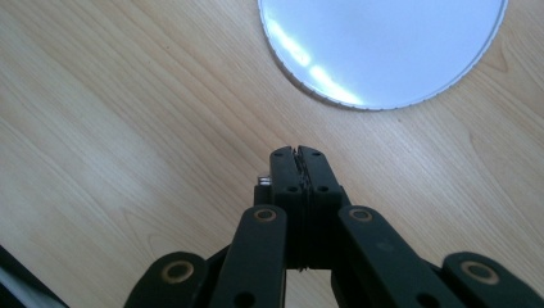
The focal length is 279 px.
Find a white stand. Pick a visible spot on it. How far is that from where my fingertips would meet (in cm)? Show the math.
Where the fingertips would meet: pixel (293, 175), depth ~ 11.2 cm
White stand: pixel (385, 52), depth ~ 19.5 cm
Ahead = object depth - fingertip depth = 19.5 - 11.2 = 8.3 cm
Right of the fingertips ~ 7.2 cm
Down from the fingertips ~ -8.1 cm
Distance = sqrt(ahead**2 + right**2 + down**2) = sqrt(8.3**2 + 7.2**2 + (-8.1)**2) = 13.7 cm
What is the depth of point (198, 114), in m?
0.217
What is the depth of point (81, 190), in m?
0.228
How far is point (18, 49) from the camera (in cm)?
22.0
